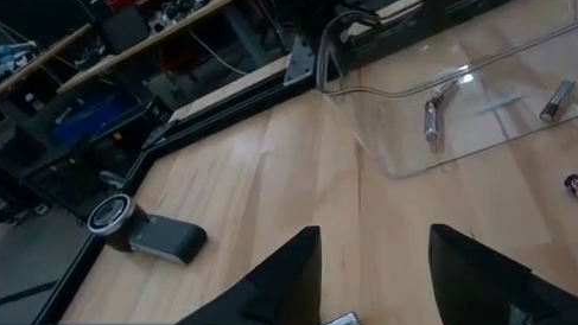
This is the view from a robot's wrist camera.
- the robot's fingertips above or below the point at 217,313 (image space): above
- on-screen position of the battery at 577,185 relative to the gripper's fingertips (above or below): above
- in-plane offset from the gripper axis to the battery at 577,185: 15 cm to the right, then 4 cm down
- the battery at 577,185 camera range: 25 cm
